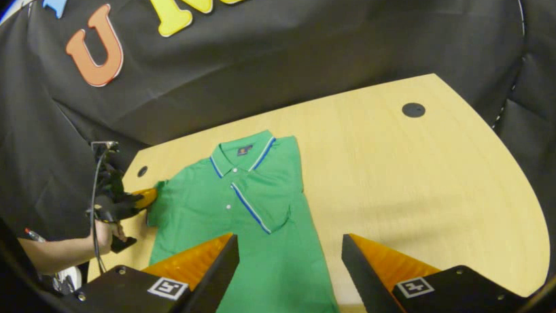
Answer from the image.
(1) Camera distance of the spot at 221,77?
(1) 105 cm (2) 54 cm
Solution: (2) 54 cm
(2) The spot at 368,33 closer than the spot at 111,99?
(1) No (2) Yes
Solution: (2) Yes
(3) Report the depth value at the spot at 433,79.
(1) 45 cm (2) 67 cm
Solution: (1) 45 cm
(4) What's the distance to the spot at 415,252 from the camera position?
(1) 55 cm (2) 23 cm (3) 36 cm
Solution: (2) 23 cm
(5) Of the two, the spot at 194,35 and the spot at 178,161, which one is farther back?
(1) the spot at 178,161 (2) the spot at 194,35
Solution: (1) the spot at 178,161
(6) What's the spatial distance between the spot at 368,33 and the spot at 178,161?
(1) 284 cm (2) 66 cm (3) 136 cm (4) 590 cm
Solution: (2) 66 cm
(7) Estimate the real-world distance between the spot at 221,77 and the spot at 415,252.
(1) 42 cm (2) 29 cm (3) 61 cm
Solution: (3) 61 cm
